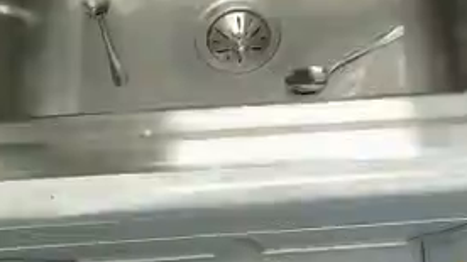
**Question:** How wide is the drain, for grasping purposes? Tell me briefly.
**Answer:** It measures about 3.7 inches.

